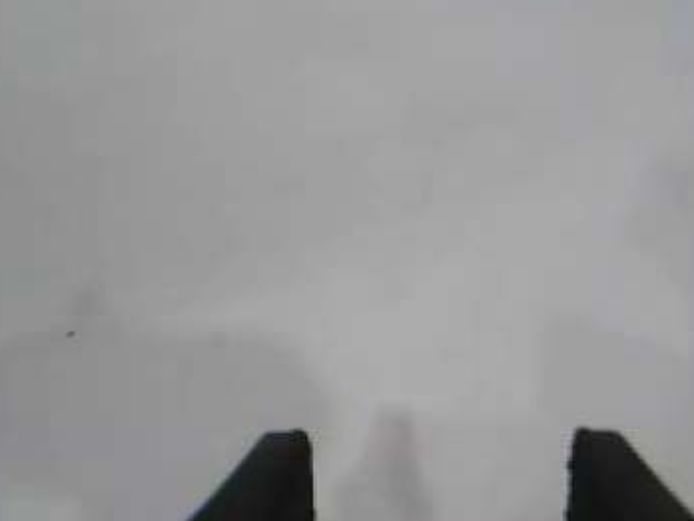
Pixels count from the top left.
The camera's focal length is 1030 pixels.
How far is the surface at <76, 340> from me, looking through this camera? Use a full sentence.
Measured from the camera, the surface at <76, 340> is 27.1 centimeters away.
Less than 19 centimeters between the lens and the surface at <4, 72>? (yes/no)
No
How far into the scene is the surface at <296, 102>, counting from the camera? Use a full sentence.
Measured from the camera, the surface at <296, 102> is 29.9 centimeters away.
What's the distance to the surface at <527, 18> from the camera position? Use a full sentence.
The surface at <527, 18> sits 31.0 centimeters from the camera.
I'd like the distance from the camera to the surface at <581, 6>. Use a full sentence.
The camera sees the surface at <581, 6> at a depth of 31.0 centimeters.
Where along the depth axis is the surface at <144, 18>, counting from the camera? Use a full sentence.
From where the picture was taken, the surface at <144, 18> is about 31.0 centimeters away.
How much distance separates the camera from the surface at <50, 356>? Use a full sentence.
The camera is separated from the surface at <50, 356> by 27.0 centimeters.
